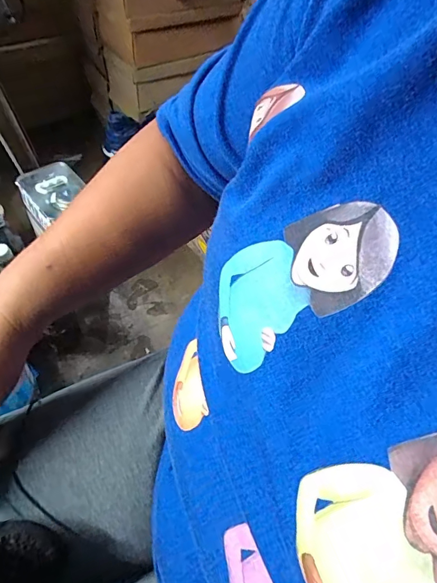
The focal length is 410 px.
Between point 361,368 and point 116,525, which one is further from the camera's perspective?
point 116,525

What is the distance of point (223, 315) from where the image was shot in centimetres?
19.4

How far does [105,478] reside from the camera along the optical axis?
12.12 inches

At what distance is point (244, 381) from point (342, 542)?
0.068 metres

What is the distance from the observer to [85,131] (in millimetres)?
1446

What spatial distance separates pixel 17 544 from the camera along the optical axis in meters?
0.263

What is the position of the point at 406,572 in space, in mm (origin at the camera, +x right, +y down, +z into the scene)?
(53, 79, 117)

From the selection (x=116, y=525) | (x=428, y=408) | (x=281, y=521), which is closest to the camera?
(x=428, y=408)

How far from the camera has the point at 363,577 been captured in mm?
126

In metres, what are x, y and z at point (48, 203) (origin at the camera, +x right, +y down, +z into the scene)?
(-0.329, -0.172, 0.801)

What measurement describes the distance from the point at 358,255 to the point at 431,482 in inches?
3.17

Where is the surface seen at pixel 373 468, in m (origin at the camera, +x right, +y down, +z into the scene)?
(0.050, 0.056, 0.133)

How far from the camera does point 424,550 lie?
0.116 meters

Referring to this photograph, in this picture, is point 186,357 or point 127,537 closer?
point 186,357

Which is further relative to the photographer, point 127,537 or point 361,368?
point 127,537

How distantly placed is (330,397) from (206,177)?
0.672 ft

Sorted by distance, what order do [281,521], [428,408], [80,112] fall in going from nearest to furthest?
1. [428,408]
2. [281,521]
3. [80,112]

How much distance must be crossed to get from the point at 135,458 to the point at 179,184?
0.211m

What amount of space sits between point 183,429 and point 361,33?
207 mm

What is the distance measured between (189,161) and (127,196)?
53mm

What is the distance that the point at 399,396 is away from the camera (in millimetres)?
140

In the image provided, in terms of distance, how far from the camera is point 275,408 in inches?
6.54

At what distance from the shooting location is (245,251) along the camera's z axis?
18.6cm
